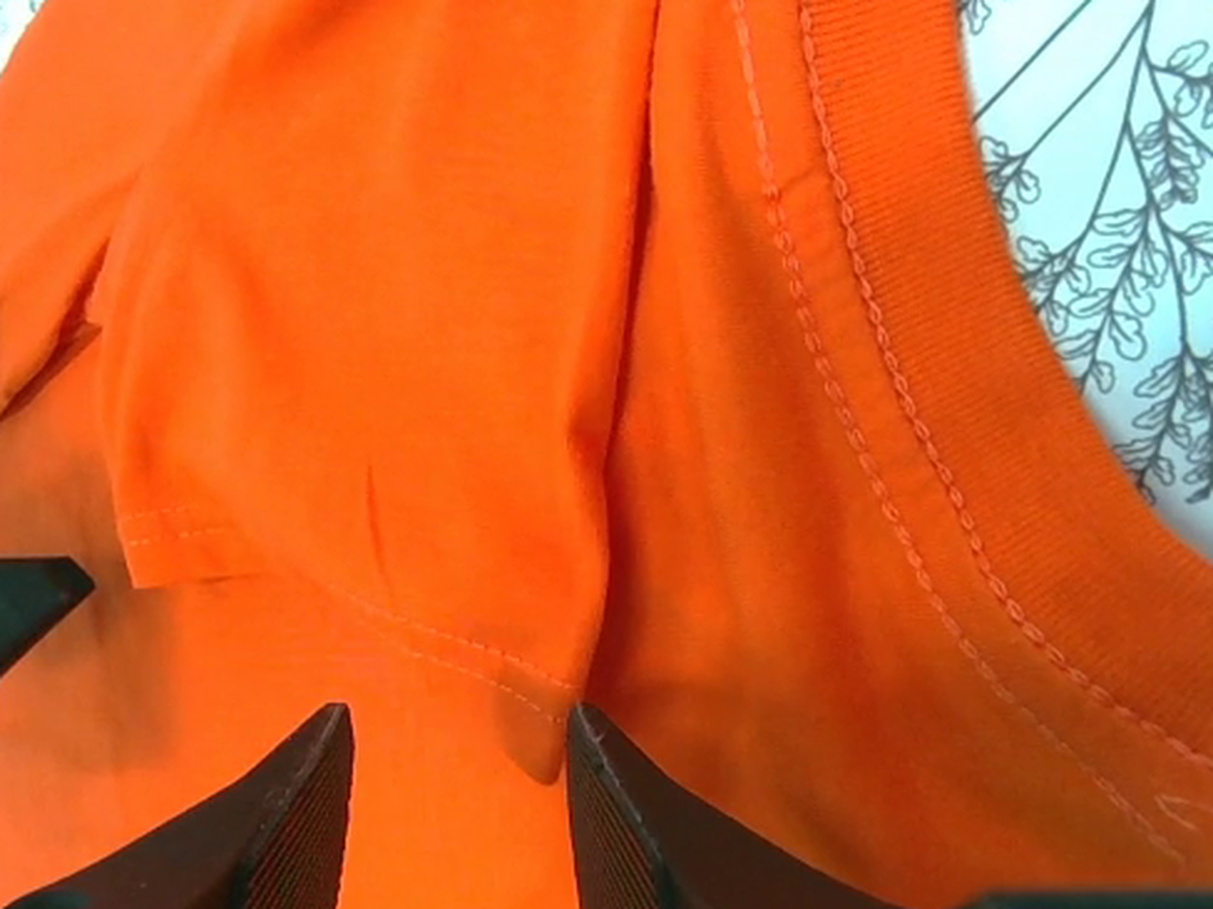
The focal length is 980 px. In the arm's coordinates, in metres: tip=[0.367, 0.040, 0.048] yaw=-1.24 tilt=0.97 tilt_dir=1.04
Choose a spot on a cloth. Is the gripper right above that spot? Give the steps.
Cloth: pixel (473, 371)
Where the gripper would land: (534, 699)
Offset right in the image ≈ -0.020 m
Offset up in the image ≈ 0.053 m
Image right, in the arm's axes = (cos(yaw), sin(yaw)) = (cos(-1.24), sin(-1.24)) = (0.325, -0.946)
Image up, in the arm's axes = (-sin(yaw), cos(yaw)) = (0.946, 0.325)
Move = offset right · image right + offset up · image up = -0.020 · (0.325, -0.946) + 0.053 · (0.946, 0.325) = (0.044, 0.036) m
Target = tip + move = (0.367, 0.040) + (0.044, 0.036) = (0.411, 0.076) m
Distance to move = √(0.044² + 0.036²) = 0.057 m
Lined up (within 0.02 m)? 0.057 ≥ 0.02, so no
